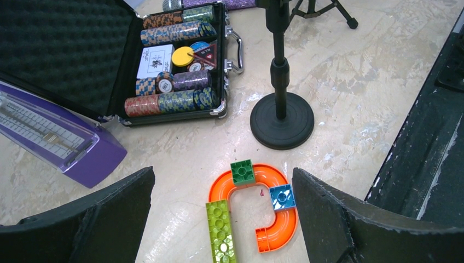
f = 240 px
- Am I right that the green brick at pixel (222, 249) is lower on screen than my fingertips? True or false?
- true
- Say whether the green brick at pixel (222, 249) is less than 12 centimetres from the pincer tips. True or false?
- false
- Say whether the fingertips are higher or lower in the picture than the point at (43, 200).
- higher
